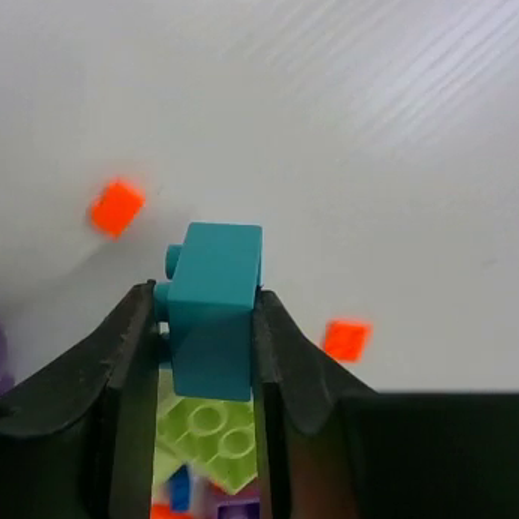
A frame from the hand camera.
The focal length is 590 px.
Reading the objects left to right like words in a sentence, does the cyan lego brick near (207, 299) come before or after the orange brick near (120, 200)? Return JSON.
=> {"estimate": "after"}
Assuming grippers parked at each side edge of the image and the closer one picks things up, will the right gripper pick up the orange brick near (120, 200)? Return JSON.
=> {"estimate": "no"}
